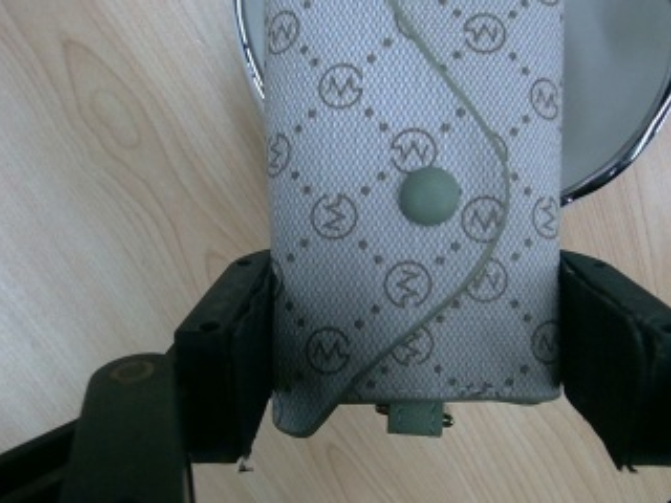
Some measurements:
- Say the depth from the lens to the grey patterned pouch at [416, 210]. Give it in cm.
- 7.2 centimetres
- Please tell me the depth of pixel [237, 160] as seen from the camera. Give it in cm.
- 20.1 centimetres
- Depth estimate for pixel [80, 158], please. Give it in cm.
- 19.2 centimetres
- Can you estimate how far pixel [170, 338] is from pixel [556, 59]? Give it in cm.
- 19.0 centimetres
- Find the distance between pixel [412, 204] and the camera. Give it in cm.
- 7.2 centimetres
